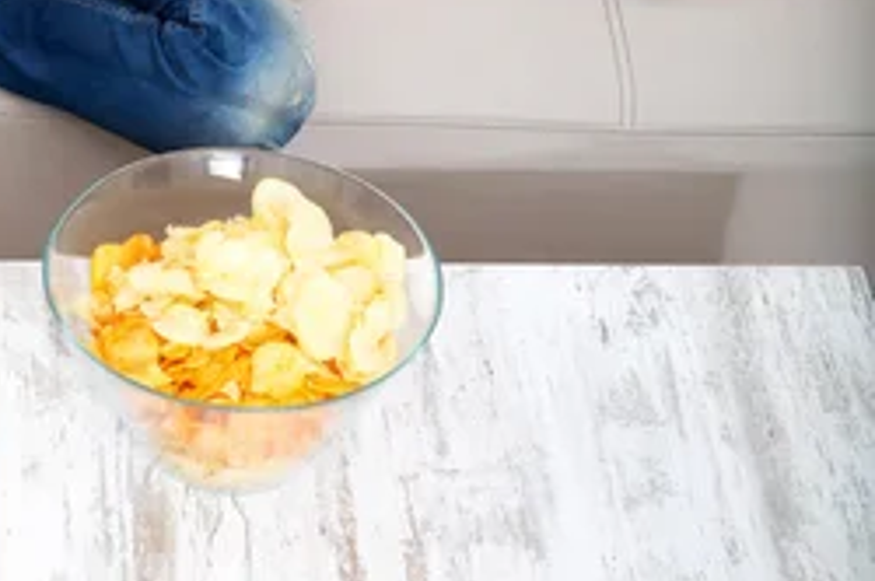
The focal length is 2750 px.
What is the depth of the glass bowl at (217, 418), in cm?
180.9
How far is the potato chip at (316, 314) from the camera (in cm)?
169.3
